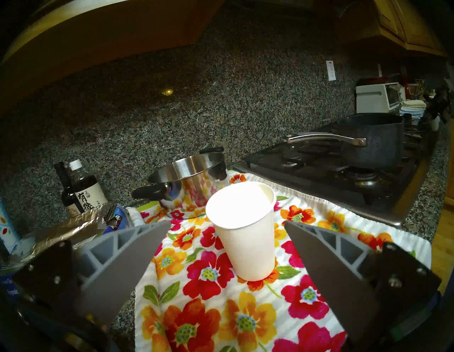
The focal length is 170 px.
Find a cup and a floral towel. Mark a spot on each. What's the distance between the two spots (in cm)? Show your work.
Cup: pixel (240, 210), depth: about 22.9 cm
Floral towel: pixel (194, 304), depth: about 19.6 cm
Offset across the image: about 12.7 cm
Depth offset = 22.9 - 19.6 = 3.3 cm
Distance = sqrt(offset across the image^2 + depth offset^2) = sqrt(12.7^2 + 3.3^2) = 13.1 cm
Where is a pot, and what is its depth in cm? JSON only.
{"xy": [188, 181], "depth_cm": 33.5}
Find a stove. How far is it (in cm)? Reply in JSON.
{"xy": [311, 168], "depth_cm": 43.8}
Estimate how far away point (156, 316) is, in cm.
17.7
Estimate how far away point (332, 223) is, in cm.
26.4
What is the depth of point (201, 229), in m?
0.334
